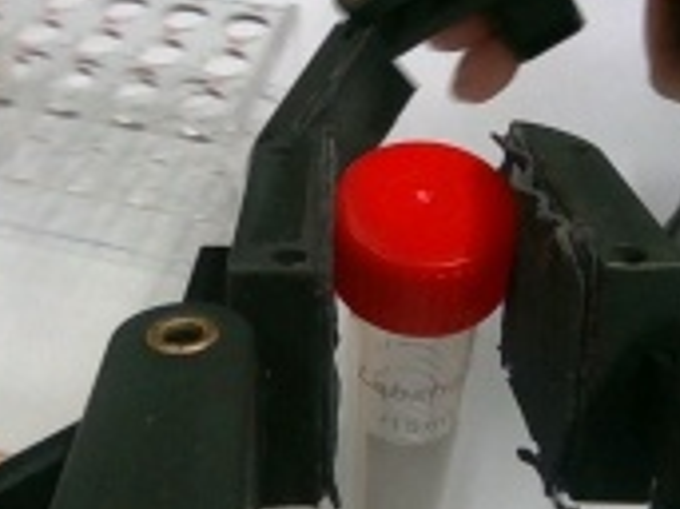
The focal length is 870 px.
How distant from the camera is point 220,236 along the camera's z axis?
0.330 metres

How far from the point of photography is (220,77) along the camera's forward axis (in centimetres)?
29.4

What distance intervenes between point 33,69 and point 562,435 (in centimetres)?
26.3

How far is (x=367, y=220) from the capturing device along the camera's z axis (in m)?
0.086

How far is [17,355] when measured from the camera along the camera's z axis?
299 millimetres

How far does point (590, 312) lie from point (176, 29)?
268 millimetres

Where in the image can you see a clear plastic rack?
[61, 93]

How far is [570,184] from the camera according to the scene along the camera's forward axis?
0.081m

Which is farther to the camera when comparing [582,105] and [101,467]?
[582,105]

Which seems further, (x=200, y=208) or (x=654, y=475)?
(x=200, y=208)

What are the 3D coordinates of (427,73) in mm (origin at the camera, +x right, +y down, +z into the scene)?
(42, -88, 413)

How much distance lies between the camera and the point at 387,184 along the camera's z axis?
0.089m

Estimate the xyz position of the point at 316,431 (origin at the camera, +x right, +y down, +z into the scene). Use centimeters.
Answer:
(-0.2, 1.6, 8.0)

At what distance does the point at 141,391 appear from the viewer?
0.063 m

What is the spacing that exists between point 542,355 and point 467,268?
0.036ft

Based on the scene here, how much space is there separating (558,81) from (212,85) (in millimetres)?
195

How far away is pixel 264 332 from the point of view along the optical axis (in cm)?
7.7

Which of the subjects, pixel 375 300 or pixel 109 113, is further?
pixel 109 113
